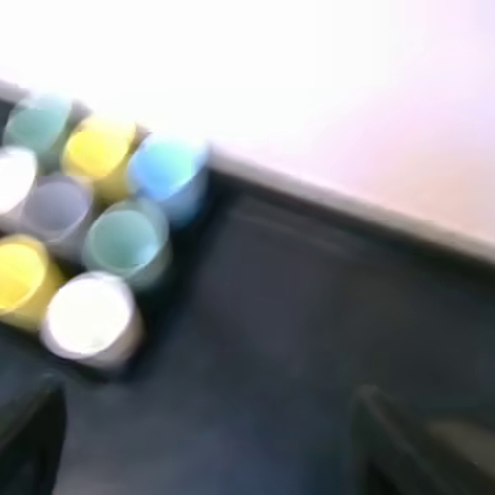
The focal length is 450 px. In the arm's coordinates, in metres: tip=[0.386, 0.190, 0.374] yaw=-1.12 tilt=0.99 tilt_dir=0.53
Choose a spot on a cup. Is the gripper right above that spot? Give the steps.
Cup: pixel (15, 279)
Going straight down, the gripper lands at: (260, 469)
Error right in the image: about -0.234 m
Error up in the image: about 0.163 m
Image right, in the arm's axes = (cos(yaw), sin(yaw)) = (cos(-1.12), sin(-1.12)) = (0.436, -0.900)
Image up, in the arm's axes = (-sin(yaw), cos(yaw)) = (0.900, 0.436)
Move = error right * image right + error up * image up = -0.234 * (0.436, -0.900) + 0.163 * (0.900, 0.436) = (0.045, 0.282) m
Target = tip + move = (0.386, 0.190) + (0.045, 0.282) = (0.431, 0.472) m
Distance to move = sqrt(0.045^2 + 0.282^2) = 0.286 m
Lined up (within 0.02 m)? 0.286 >= 0.02, so no
